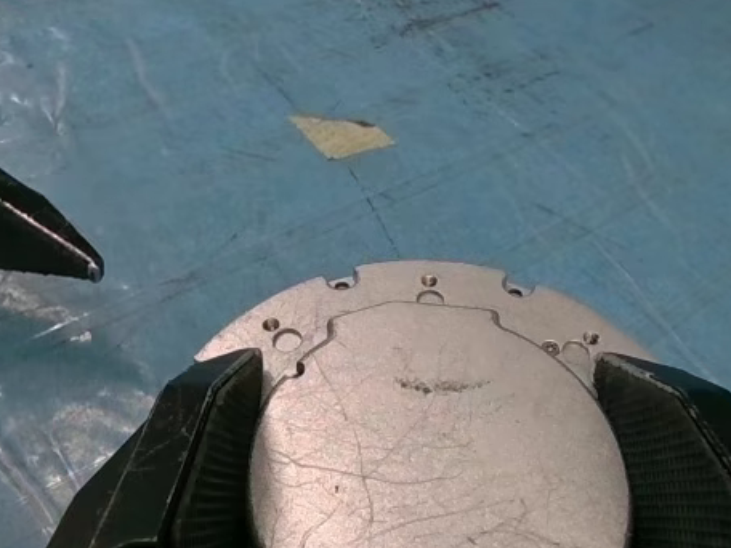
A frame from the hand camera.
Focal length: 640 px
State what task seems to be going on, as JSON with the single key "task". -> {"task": "gripping or handling a rounded metal part"}
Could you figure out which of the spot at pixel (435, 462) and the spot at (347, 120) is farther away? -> spot at (347, 120)
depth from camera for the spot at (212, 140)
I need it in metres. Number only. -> 0.206
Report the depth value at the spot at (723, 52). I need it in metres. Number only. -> 0.273
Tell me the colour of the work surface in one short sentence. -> The work surface is blue.
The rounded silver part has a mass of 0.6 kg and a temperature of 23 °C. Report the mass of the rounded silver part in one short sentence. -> The rounded silver part has a mass of 0.6 kg.
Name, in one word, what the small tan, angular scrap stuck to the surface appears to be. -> Tape
